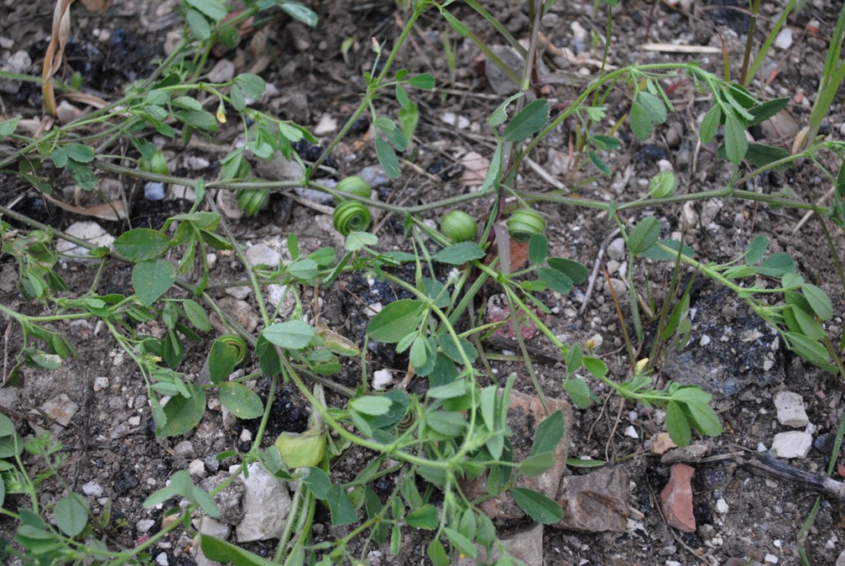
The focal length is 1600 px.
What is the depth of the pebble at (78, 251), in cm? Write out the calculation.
Edge pixels: (57, 240), (114, 240)
Physical size: about 2.0 cm
Apparent size = 114 - 57 = 57 px
Distance = focal length * physical size / apparent size = 1600 * 2.0 / 57 = 56.1 cm
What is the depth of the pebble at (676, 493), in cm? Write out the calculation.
Edge pixels: (680, 463), (682, 532)
Physical size: about 2.3 cm
Apparent size = sqrt((682 - 680)^2 + (532 - 463)^2) = 69 px
Distance = focal length * physical size / apparent size = 1600 * 2.3 / 69 = 53.3 cm
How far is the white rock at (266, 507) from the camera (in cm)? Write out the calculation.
Edge pixels: (258, 462), (253, 541)
Physical size: about 2.5 cm
Apparent size = sqrt((258 - 253)^2 + (541 - 462)^2) = 79 px
Distance = focal length * physical size / apparent size = 1600 * 2.5 / 79 = 50.6 cm
